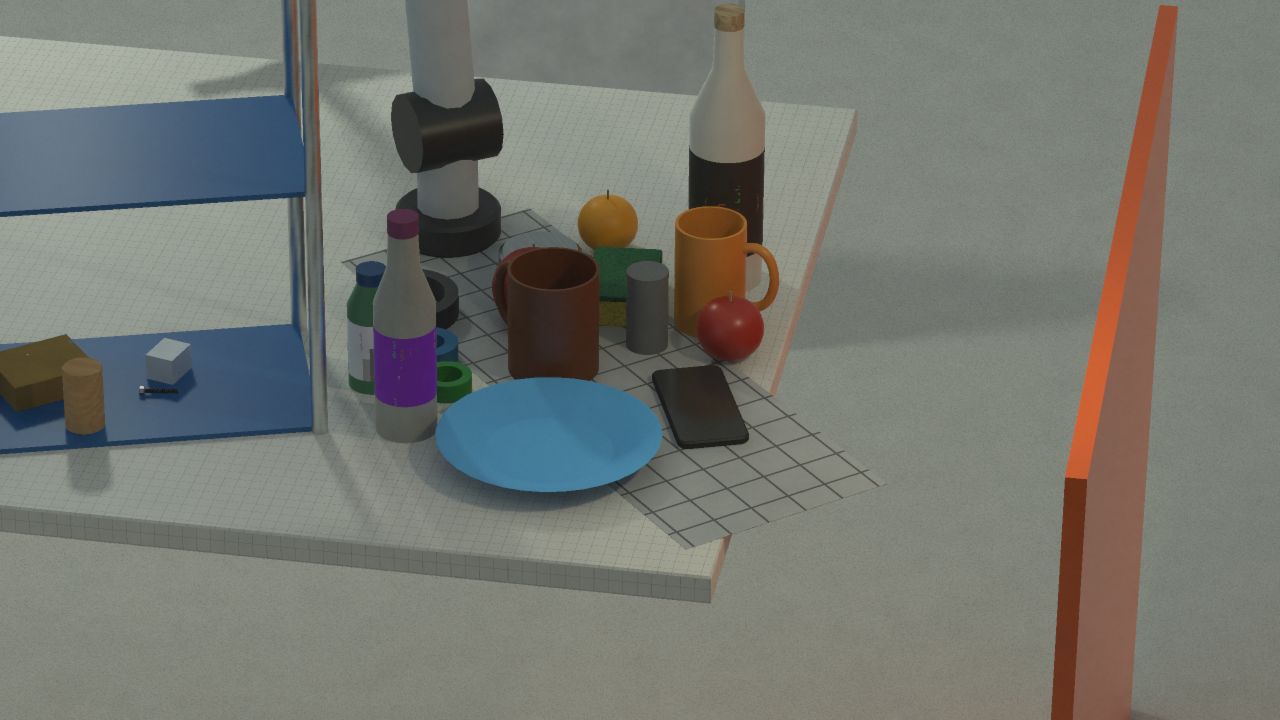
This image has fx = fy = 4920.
1. Where along the depth axis is the bottle located at x=404, y=339, counting from the camera? Roughly is fine. Reply in plain English.
The bottle located at x=404, y=339 lies at roughly 15 ft from the camera.
2. I want to know how far the mug located at x=551, y=313 is from point x=478, y=61. Roughly is fine. Reply in plain English.
The real-world distance between the mug located at x=551, y=313 and point x=478, y=61 is approximately 5 ft.
3. The mug located at x=551, y=313 is how far from the camera? Roughly is fine. Reply in plain English.
The mug located at x=551, y=313 lies at roughly 16 ft from the camera.
4. How far is it from the bottle located at x=404, y=339 over to the cylinder located at x=647, y=307? Roughly is fine. Reply in plain English.
The Euclidean distance from the bottle located at x=404, y=339 to the cylinder located at x=647, y=307 measures 1 ft.
